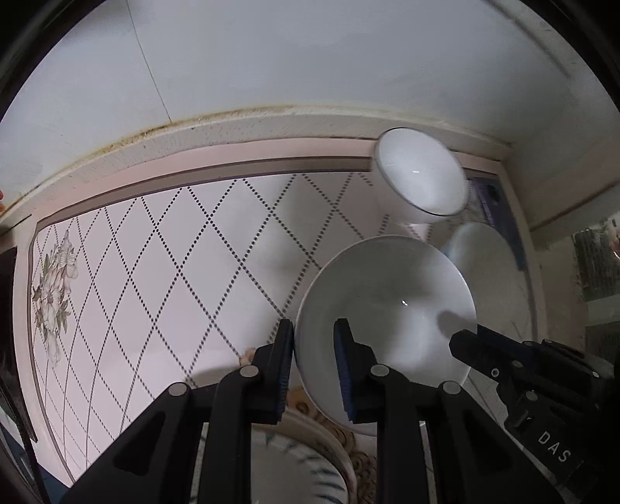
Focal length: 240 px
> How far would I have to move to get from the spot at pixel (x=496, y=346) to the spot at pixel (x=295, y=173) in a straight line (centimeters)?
I get 25.2 centimeters.
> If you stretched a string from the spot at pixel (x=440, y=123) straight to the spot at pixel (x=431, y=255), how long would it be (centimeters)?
Roughly 26.8 centimeters.
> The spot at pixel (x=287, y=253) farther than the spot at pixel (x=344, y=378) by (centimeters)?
Depth difference is 15.4 centimeters.
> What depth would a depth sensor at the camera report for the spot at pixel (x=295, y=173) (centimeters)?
I'd estimate 26.0 centimeters.
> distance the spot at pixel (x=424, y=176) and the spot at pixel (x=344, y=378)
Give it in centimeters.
It comes to 27.0 centimeters.
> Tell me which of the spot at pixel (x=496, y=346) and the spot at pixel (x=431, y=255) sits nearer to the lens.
The spot at pixel (x=496, y=346) is closer.
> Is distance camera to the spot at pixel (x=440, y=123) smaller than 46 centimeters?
Yes
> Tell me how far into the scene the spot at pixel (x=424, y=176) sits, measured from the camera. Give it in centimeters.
26.2 centimeters.
